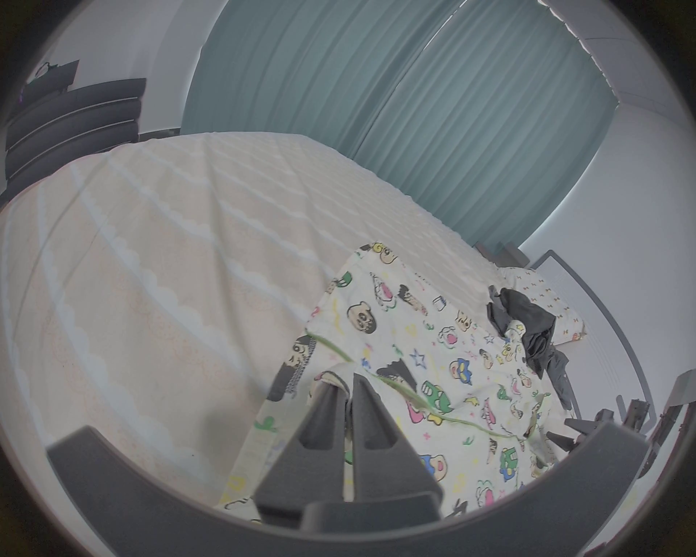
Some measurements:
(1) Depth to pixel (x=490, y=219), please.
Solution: 131.5 cm
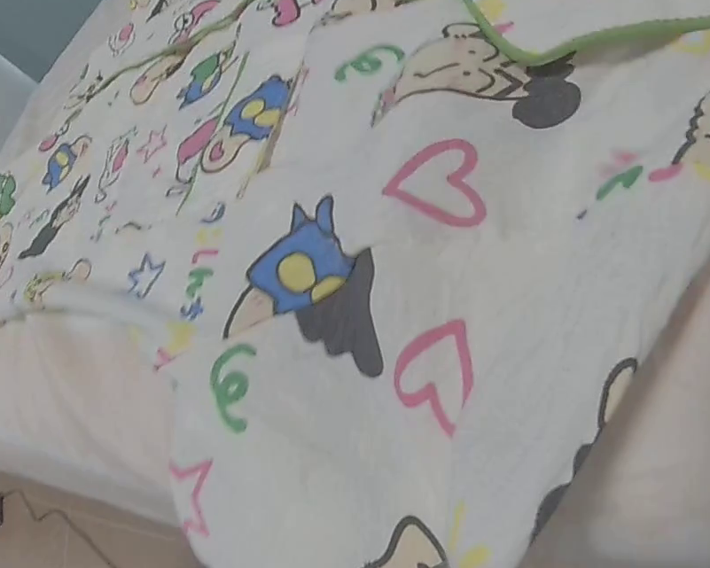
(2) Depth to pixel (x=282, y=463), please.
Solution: 9.6 cm
